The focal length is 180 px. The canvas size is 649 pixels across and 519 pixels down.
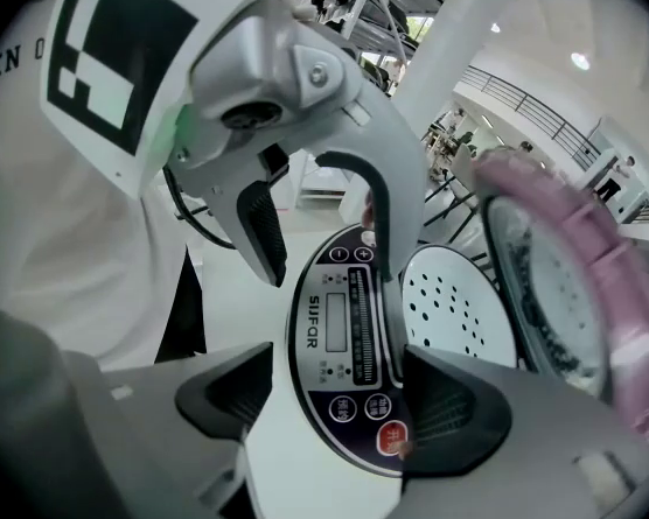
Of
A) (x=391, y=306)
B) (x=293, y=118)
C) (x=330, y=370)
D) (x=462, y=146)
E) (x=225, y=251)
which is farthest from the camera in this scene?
(x=462, y=146)

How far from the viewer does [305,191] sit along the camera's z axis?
5.343 ft

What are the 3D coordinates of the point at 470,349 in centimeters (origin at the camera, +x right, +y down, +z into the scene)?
(21.2, 13.3, 19.2)

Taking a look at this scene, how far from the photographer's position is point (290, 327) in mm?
114

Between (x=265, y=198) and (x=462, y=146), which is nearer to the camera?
(x=265, y=198)

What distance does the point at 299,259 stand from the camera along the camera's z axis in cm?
37.9

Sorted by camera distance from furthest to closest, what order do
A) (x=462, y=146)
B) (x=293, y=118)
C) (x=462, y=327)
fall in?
(x=462, y=146) → (x=462, y=327) → (x=293, y=118)

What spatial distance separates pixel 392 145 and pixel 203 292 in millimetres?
344

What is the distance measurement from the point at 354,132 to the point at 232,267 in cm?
32.5

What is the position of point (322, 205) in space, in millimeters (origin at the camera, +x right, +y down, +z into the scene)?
(-21, -551, 1759)

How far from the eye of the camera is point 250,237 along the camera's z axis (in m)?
0.122

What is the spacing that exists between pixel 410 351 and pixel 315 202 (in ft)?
5.934

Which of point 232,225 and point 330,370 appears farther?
point 232,225

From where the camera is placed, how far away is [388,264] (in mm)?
117

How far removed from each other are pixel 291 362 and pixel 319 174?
1888 millimetres

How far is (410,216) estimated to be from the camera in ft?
0.317

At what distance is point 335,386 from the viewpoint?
0.089m

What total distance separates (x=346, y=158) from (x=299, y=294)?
9.3 centimetres

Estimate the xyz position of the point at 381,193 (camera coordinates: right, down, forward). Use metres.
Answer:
(0.032, -0.038, 0.092)

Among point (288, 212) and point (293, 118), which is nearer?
point (293, 118)

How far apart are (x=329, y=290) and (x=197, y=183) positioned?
0.385ft

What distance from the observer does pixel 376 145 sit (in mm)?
75

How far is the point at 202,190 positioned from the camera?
103 millimetres
